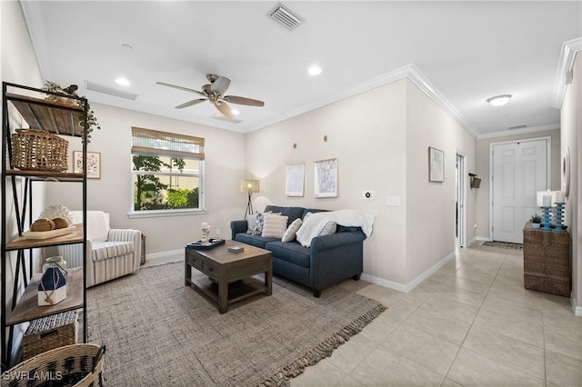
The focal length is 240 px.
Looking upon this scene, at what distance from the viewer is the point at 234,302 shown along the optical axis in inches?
102

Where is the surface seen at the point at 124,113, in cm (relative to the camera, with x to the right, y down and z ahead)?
(-283, -137, 411)

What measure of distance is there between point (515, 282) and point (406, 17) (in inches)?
141

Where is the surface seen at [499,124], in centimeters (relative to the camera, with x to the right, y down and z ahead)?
(442, -147, 513)

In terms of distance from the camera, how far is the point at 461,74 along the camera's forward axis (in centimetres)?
304

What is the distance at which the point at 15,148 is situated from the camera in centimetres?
140

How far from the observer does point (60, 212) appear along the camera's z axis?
5.73 ft

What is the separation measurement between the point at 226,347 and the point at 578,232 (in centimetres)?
345

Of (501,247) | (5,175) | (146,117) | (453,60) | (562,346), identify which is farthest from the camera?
(501,247)

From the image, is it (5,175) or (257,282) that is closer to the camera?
(5,175)

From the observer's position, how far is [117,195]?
4.02m

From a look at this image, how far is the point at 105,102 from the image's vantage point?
12.8ft

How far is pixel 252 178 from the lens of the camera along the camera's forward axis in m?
5.61

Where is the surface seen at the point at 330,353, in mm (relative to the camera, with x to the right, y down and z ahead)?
(299, 1215, 1831)

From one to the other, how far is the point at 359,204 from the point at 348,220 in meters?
0.30

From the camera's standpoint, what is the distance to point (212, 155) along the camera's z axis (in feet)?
17.0

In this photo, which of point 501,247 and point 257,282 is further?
point 501,247

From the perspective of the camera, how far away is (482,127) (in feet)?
17.7

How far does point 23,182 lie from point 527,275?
5.46 metres

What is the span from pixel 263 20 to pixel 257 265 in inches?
94.9

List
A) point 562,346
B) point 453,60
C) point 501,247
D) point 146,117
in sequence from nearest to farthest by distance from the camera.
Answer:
1. point 562,346
2. point 453,60
3. point 146,117
4. point 501,247

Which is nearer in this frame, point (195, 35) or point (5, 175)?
point (5, 175)

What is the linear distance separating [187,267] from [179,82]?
251 centimetres
